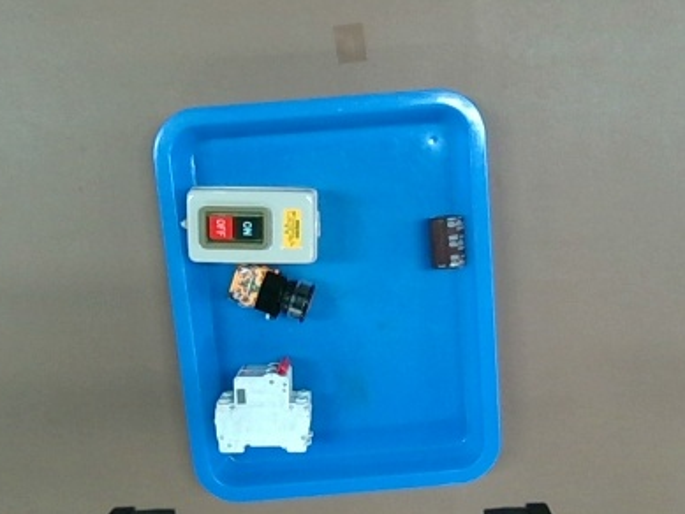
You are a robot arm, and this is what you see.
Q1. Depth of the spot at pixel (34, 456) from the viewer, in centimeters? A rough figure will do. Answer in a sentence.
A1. From the look of it, the spot at pixel (34, 456) is 61 cm from the camera.

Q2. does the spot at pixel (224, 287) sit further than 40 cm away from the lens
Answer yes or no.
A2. yes

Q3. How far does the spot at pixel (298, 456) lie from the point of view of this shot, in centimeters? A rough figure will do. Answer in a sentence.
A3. The spot at pixel (298, 456) appears at a camera distance of 60 cm.

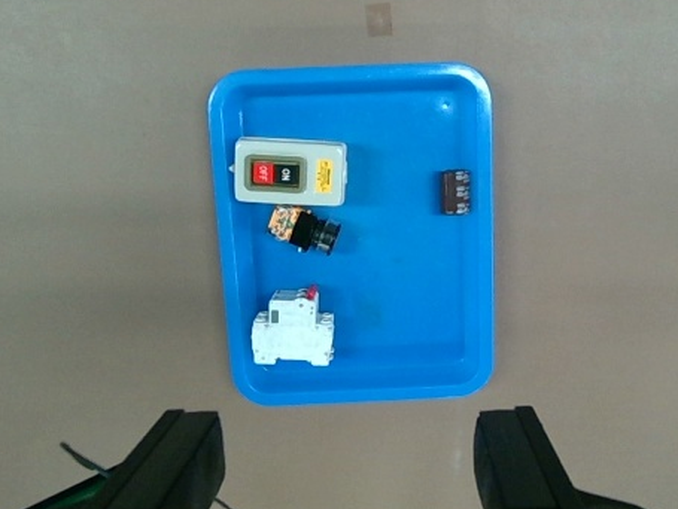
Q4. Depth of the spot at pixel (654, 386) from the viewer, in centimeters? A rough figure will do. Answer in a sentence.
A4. From the look of it, the spot at pixel (654, 386) is 61 cm from the camera.

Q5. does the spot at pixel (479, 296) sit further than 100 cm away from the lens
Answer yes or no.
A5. no

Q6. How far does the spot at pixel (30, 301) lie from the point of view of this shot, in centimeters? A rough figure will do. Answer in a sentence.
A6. The spot at pixel (30, 301) appears at a camera distance of 62 cm.

